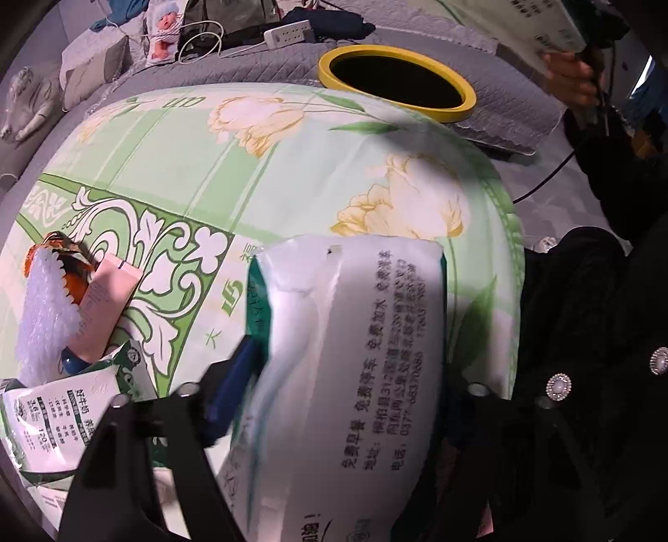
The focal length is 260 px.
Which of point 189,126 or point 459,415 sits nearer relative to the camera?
point 459,415

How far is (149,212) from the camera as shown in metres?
0.17

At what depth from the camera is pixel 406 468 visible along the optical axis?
0.06m

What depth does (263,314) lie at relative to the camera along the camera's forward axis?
3.79 inches

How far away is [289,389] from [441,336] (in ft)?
0.18

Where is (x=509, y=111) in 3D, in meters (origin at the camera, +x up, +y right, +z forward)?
(0.669, 0.731, 0.726)

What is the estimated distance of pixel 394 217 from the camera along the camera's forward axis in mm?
160

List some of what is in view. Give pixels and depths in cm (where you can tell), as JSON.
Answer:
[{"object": "grey quilted sofa", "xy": [259, 62], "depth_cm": 56.8}, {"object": "white tissue pack", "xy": [355, 375], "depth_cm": 7.4}, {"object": "bin", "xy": [397, 81], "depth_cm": 42.2}, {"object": "green floral cloth", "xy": [292, 175], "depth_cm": 17.5}, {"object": "pink tube", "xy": [104, 304]}, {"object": "milk pouch", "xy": [54, 412]}]

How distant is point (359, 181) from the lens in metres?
0.17

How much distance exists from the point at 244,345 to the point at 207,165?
6.37 inches

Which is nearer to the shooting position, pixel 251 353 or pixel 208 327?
pixel 251 353

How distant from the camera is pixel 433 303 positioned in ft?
0.28

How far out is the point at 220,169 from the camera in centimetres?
17.9

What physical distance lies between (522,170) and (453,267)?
51.61 inches

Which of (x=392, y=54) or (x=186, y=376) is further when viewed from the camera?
(x=392, y=54)

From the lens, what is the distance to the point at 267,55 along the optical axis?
0.57 m

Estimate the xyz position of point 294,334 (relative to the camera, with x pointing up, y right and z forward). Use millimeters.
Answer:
(-21, -14, 84)

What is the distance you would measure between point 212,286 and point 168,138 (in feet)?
0.61
